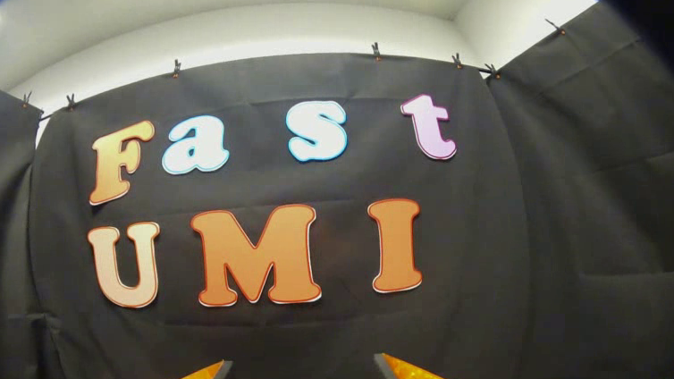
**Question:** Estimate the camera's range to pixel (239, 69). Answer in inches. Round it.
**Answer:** 40

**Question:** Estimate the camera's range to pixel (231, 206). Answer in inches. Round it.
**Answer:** 33

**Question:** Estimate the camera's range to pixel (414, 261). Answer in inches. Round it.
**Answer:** 33

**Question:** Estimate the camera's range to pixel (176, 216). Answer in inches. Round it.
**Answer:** 32

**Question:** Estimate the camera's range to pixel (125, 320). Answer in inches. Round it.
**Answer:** 27

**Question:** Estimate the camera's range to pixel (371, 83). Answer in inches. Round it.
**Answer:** 41

